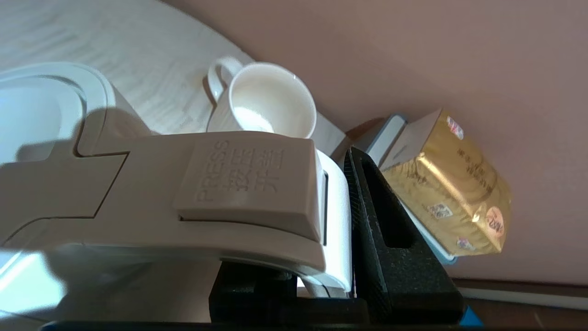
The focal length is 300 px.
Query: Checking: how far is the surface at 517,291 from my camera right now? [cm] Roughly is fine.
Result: Its depth is about 64 cm.
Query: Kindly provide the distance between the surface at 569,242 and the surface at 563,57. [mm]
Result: Roughly 367 mm.
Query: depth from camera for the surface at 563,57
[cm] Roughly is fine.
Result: Estimated at 27 cm.
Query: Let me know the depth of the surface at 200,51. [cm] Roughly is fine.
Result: Somewhere near 37 cm.
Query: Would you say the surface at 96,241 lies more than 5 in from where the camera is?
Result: No.
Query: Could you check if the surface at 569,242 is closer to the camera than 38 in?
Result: Yes.
